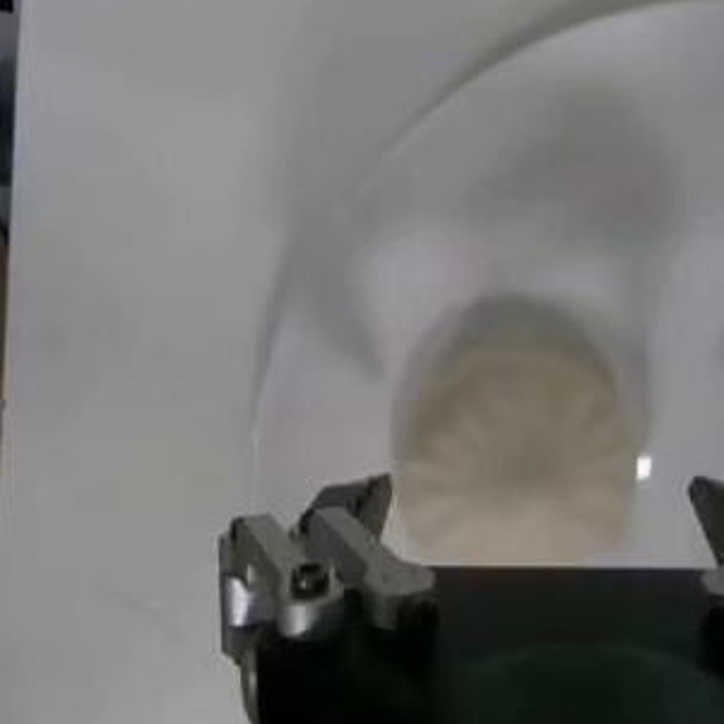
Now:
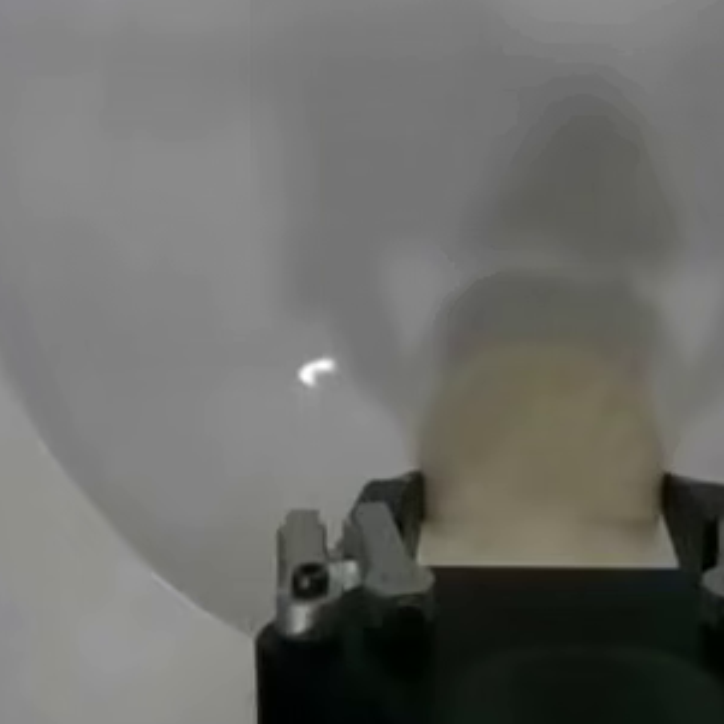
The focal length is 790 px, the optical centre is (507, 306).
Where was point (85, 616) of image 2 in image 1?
out of view
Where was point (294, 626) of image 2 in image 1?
on the gripper
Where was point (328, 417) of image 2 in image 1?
hidden
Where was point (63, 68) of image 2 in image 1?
[339, 431]
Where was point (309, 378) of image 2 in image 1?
hidden
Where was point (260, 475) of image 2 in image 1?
out of view
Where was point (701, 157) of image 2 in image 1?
out of view
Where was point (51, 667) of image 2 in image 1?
out of view
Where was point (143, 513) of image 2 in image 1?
out of view
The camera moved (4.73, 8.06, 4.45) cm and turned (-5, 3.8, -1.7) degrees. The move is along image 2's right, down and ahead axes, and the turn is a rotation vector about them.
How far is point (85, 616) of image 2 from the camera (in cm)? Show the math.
Same point in image 1: out of view, so can't triangulate
Estimated depth ≈ 24.7 cm
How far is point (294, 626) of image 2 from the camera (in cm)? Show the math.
Same point in image 1: it moves with the camera, so can't triangulate
Estimated depth ≈ 14.1 cm
